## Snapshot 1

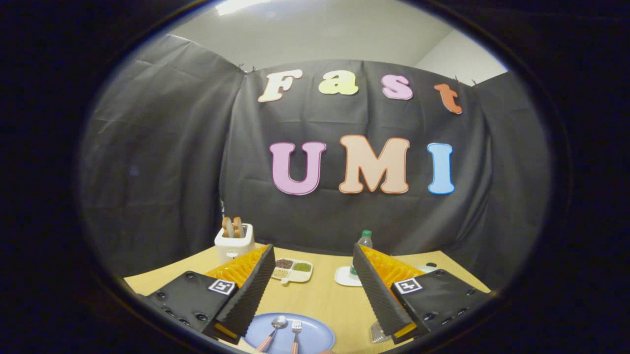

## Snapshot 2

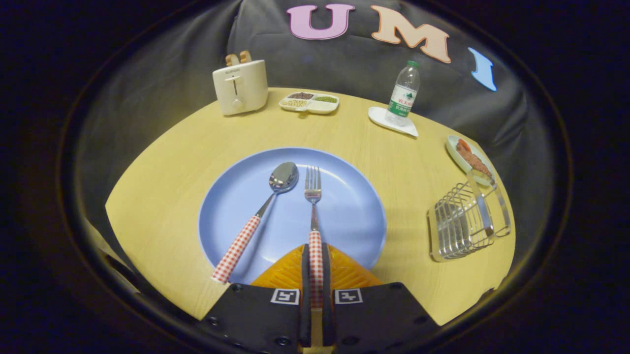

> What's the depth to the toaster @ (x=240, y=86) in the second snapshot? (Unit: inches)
11.5 inches.
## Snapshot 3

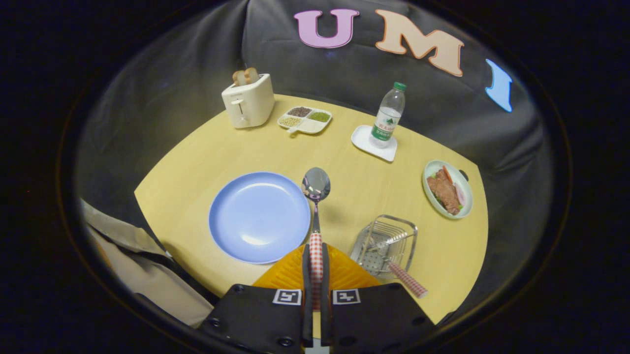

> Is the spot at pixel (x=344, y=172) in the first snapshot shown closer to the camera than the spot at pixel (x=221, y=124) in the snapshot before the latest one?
No.
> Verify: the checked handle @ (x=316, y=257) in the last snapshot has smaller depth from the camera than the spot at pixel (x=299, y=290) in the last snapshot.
No.
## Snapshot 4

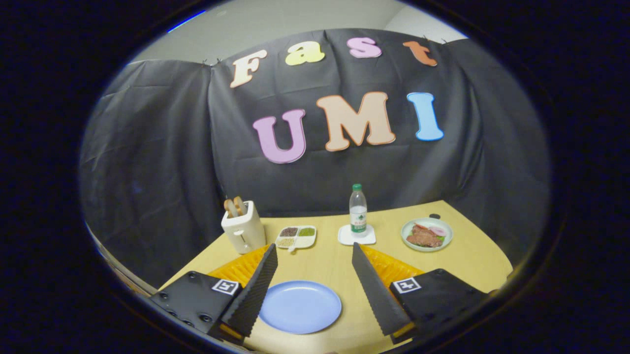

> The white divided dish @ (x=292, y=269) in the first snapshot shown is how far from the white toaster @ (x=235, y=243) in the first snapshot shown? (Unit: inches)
9.5 inches.
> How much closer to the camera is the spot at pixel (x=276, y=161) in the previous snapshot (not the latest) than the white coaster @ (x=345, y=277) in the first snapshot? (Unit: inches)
3.3 inches.
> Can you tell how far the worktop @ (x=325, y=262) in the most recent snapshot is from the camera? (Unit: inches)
18.0 inches.
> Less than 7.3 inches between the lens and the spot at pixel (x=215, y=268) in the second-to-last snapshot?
No.
